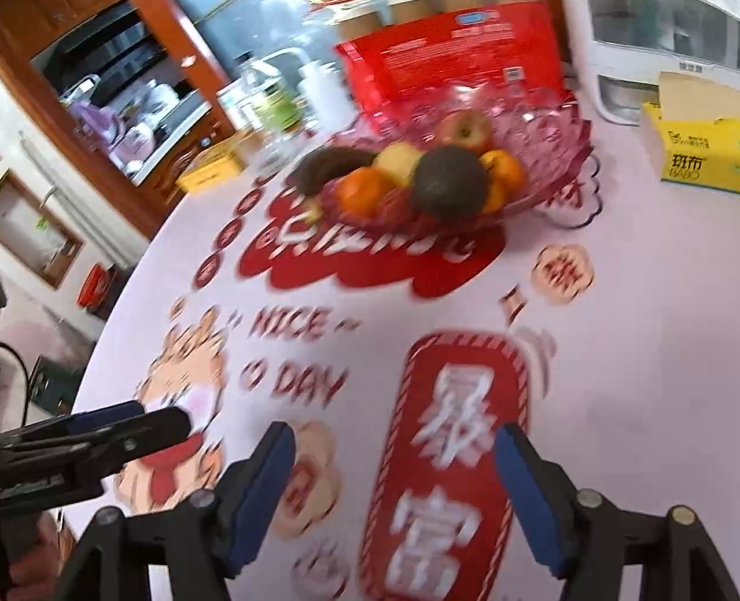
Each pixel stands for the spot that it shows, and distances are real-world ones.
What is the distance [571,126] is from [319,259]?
11.22 inches

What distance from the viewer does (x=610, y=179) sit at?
0.28 m

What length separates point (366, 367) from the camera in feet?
0.90

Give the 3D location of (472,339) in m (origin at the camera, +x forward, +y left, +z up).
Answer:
(0.251, -0.075, -0.028)

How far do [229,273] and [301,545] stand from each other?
0.33 m

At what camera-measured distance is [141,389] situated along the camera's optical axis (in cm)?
39.1

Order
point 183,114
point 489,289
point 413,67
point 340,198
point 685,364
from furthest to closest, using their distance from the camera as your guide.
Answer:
point 183,114 → point 413,67 → point 340,198 → point 489,289 → point 685,364

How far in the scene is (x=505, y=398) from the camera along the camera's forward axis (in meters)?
0.22

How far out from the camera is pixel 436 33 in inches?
13.18

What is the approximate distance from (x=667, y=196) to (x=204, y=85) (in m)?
0.86

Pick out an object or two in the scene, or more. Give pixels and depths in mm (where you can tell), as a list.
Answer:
- pink glass fruit bowl (560, 132)
- avocado (449, 180): 215 mm
- dark banana (330, 165): 313 mm
- yellow tissue box (706, 149)

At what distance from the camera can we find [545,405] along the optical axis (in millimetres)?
202

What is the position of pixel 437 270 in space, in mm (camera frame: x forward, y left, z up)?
(300, -57, 26)

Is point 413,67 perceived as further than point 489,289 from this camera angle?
Yes

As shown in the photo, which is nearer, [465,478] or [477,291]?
[465,478]

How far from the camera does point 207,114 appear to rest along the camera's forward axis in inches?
58.14

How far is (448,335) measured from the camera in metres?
0.26

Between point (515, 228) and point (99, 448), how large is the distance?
0.33 meters
